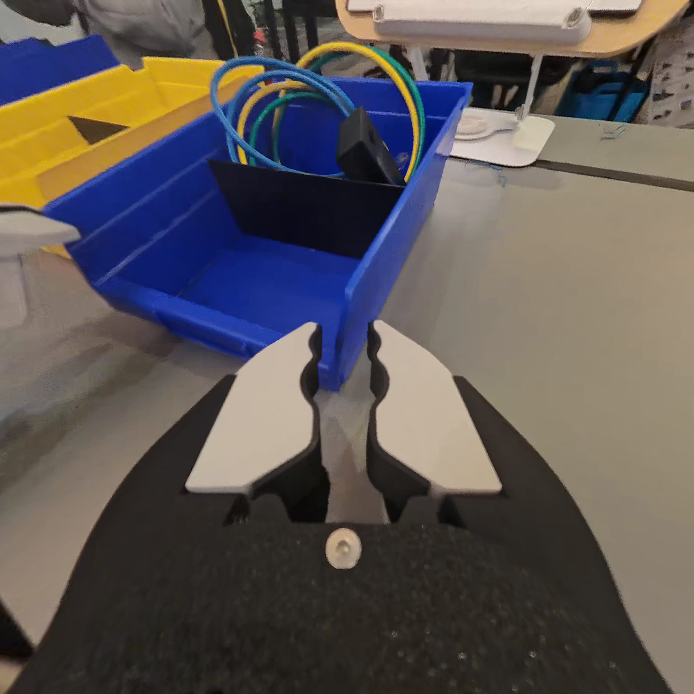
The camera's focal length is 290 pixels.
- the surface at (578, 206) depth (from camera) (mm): 318
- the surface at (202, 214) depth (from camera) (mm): 278
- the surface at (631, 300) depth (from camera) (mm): 239
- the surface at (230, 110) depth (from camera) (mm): 268
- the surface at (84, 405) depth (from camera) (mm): 217
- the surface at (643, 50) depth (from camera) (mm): 1110
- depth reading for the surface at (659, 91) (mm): 1492
